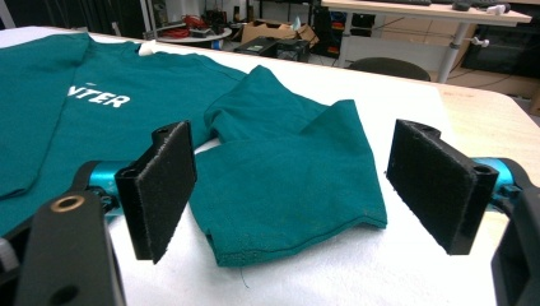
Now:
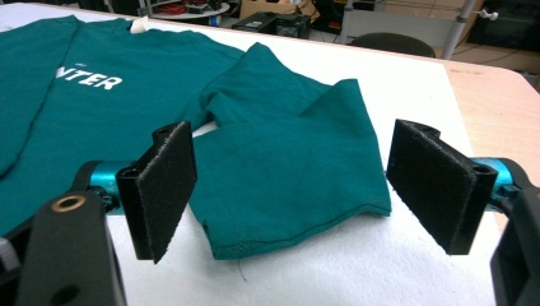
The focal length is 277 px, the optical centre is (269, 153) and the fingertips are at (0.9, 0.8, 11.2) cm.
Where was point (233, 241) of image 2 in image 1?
[236, 249]
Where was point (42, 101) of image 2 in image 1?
[58, 118]
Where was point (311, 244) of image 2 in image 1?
[310, 254]
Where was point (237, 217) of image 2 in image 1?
[239, 228]
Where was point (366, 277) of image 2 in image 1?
[363, 286]
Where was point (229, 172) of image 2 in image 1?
[232, 186]
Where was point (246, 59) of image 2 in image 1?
[248, 80]
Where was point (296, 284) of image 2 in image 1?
[296, 293]
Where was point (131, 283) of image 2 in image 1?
[136, 290]
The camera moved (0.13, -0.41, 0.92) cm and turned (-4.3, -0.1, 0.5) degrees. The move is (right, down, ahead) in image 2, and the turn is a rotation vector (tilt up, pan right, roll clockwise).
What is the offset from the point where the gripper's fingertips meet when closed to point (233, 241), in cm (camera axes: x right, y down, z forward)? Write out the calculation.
Match in image 1: (236, 249)
Lens distortion: small
With the camera's turn undone = (236, 249) rotated by (4.3, 0.1, -0.5) degrees = (238, 227)
Disparity in y = 227 − 241 = -14 px
Pixels from centre = 227 − 153 = 74 px
Depth = (focal length × move down − pixels from centre × move ahead) / disparity = (277 × (-0.41) − 74 × 0.92) / (-14) = (-113.57 − 68.08) / (-14) = -181.65 / (-14) = 13.0 cm
Right of the camera = (x − centre x) × depth / focal length = (233 − 269) × 13.0 / 277 = -1.7 cm
Down from the camera = (y − centre y) × depth / focal length = (241 − 153) × 13.0 / 277 = 4.1 cm
Offset = (right, down, depth) − fingertips = (-1.7, 4.1, 13.0) − (0.9, 0.8, 11.2) = (-2.6, 3.3, 1.8) cm
Between the fingers? no
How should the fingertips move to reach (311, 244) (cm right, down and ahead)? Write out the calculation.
Match in image 1: (310, 254)
Lens distortion: small
With the camera's turn undone = (310, 254) rotated by (4.3, 0.1, -0.5) degrees = (310, 231)
Disparity in y = 231 − 244 = -13 px
Pixels from centre = 231 − 153 = 78 px
Depth = (focal length × move down − pixels from centre × move ahead) / disparity = (277 × (-0.41) − 78 × 0.92) / (-13) = (-113.57 − 71.76) / (-13) = -185.33 / (-13) = 14.3 cm
Right of the camera = (x − centre x) × depth / focal length = (311 − 269) × 14.3 / 277 = 2.2 cm
Down from the camera = (y − centre y) × depth / focal length = (244 − 153) × 14.3 / 277 = 4.7 cm
Offset = (right, down, depth) − fingertips = (2.2, 4.7, 14.3) − (0.9, 0.8, 11.2) = (1.3, 3.9, 3.1) cm
Between the fingers? no
